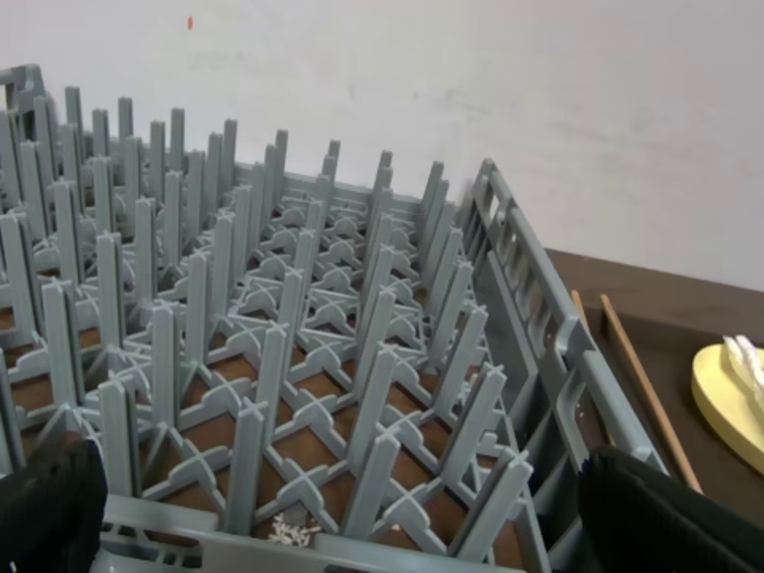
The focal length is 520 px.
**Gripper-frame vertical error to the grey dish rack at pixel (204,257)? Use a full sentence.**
For the arm to point straight at the grey dish rack at pixel (204,257), its up/down shift in the end effector's frame is 38 mm down.

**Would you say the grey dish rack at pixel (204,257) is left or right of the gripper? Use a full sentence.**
Relative to the end effector, the grey dish rack at pixel (204,257) falls on the left.

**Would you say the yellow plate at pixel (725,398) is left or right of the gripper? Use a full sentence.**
Relative to the end effector, the yellow plate at pixel (725,398) falls on the right.

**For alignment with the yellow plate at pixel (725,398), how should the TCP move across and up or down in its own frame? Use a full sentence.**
To center the yellow plate at pixel (725,398) on the tool axis, the gripper moves 304 mm right and 188 mm down.

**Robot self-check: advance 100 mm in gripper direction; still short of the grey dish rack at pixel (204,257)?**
yes

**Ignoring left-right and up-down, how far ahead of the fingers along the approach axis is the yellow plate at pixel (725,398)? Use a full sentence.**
In the pointing direction, the distance still to close between the jaws and the yellow plate at pixel (725,398) is 258 mm.

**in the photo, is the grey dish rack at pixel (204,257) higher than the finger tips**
Yes.

